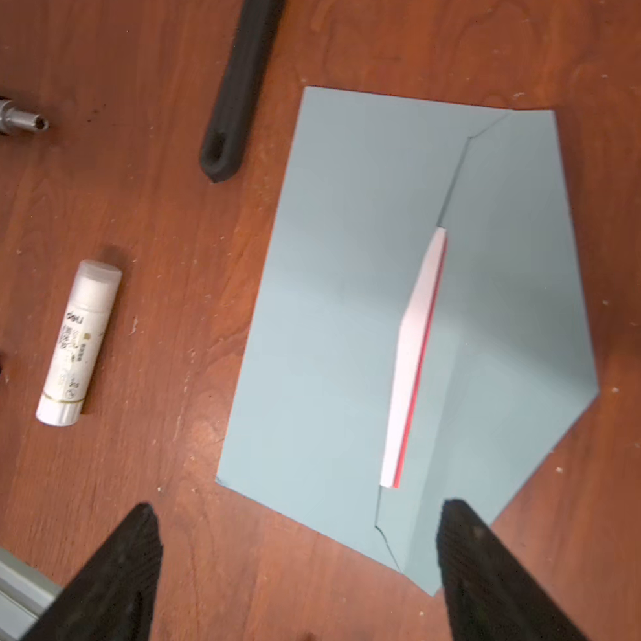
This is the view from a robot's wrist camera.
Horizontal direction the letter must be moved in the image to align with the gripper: left.
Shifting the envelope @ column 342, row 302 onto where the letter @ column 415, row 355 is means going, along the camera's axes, 0.04 m to the right, 0.02 m down and 0.02 m back.
